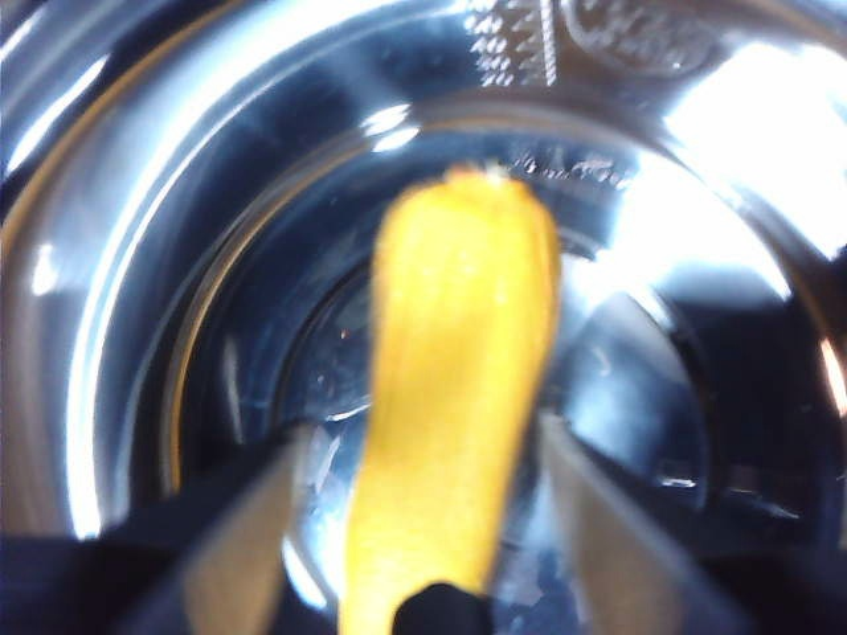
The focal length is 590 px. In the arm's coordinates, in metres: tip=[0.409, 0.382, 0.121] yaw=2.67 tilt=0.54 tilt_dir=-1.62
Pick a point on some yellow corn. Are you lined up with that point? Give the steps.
Yellow corn: at (457, 384)
Going straight down, the gripper lands at: (439, 458)
Offset right in the image ≈ 0.003 m
Offset up in the image ≈ 0.015 m
Image right, in the arm's axes = (cos(yaw), sin(yaw)) = (cos(2.67), sin(2.67)) = (-0.891, 0.454)
Image up, in the arm's axes = (-sin(yaw), cos(yaw)) = (-0.454, -0.891)
Move = offset right * image right + offset up * image up = 0.003 * (-0.891, 0.454) + 0.015 * (-0.454, -0.891) = (-0.009, -0.012) m
Target = tip + move = (0.409, 0.382) + (-0.009, -0.012) = (0.400, 0.370) m
Length of the move = sqrt((-0.009)^2 + (-0.012)^2) = 0.015 m
Lined up (within 0.02 m)? 0.015 < 0.02, so yes
